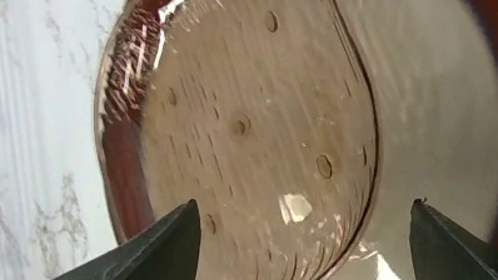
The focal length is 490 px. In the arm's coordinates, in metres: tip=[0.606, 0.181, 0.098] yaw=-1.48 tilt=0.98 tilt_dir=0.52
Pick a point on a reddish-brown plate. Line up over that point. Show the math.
Reddish-brown plate: at (451, 133)
Going straight down, the gripper lands at: (353, 203)
Offset right in the picture ≈ 0.035 m
Offset up in the picture ≈ 0.025 m
Picture right, in the arm's axes = (cos(yaw), sin(yaw)) = (cos(-1.48), sin(-1.48)) = (0.091, -0.996)
Picture up, in the arm's axes = (-sin(yaw), cos(yaw)) = (0.996, 0.091)
Move = offset right * picture right + offset up * picture up = 0.035 * (0.091, -0.996) + 0.025 * (0.996, 0.091) = (0.028, -0.033) m
Target = tip + move = (0.606, 0.181) + (0.028, -0.033) = (0.634, 0.148) m
Length of the move = sqrt(0.028^2 + (-0.033)^2) = 0.043 m
Already lined up (within 0.02 m)? 0.043 >= 0.02, so no
